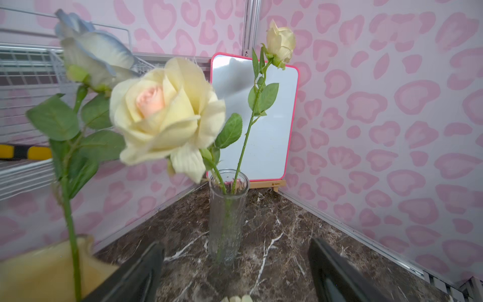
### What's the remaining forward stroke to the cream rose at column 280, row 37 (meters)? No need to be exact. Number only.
0.31

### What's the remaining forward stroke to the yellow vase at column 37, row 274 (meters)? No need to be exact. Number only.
0.03

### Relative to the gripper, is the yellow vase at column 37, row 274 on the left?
Yes

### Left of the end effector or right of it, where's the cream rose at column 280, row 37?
right

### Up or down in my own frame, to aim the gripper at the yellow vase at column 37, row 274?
down

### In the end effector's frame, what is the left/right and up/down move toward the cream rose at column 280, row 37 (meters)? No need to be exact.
right 0.09 / up 0.12

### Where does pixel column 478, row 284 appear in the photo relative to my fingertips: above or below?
Below

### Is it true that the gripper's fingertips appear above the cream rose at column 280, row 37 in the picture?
No

